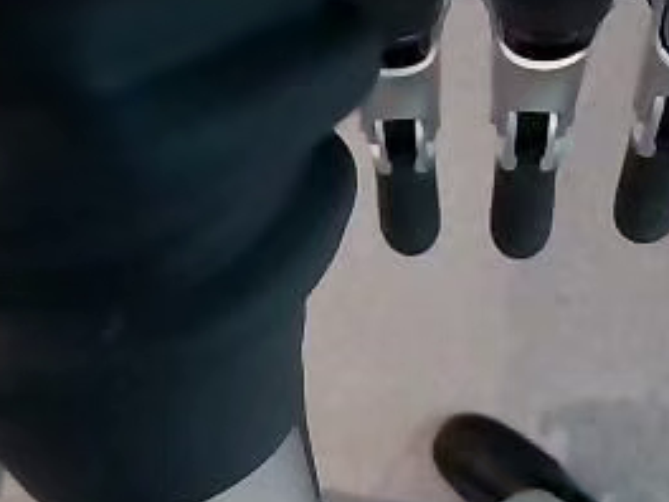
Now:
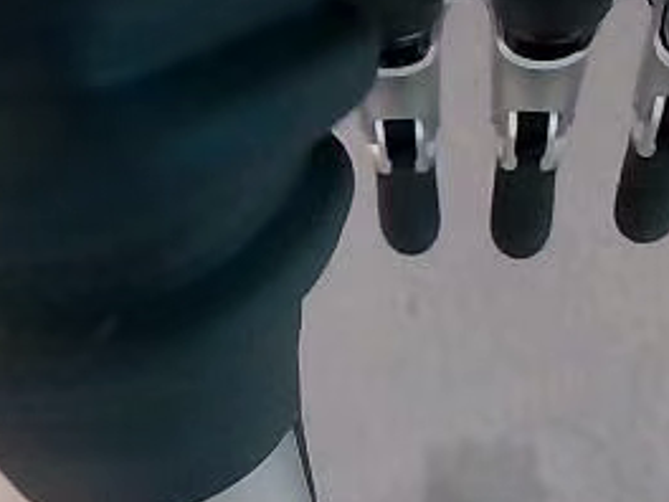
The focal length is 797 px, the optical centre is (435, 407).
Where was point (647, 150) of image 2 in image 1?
on the gripper
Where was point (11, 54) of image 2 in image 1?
on the gripper
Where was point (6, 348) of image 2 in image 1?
on the gripper
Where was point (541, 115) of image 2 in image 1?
on the gripper
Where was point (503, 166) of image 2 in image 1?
on the gripper
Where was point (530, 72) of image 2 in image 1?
on the gripper
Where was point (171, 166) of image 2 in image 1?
on the gripper
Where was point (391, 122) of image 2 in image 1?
on the gripper
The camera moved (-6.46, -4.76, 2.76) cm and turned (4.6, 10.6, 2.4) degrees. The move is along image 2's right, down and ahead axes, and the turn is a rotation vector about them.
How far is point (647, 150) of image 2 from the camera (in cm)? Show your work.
Same point in image 1: it moves with the camera, so can't triangulate
Depth ≈ 16.6 cm
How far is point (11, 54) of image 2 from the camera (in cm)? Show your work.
Same point in image 1: it moves with the camera, so can't triangulate
Depth ≈ 6.1 cm
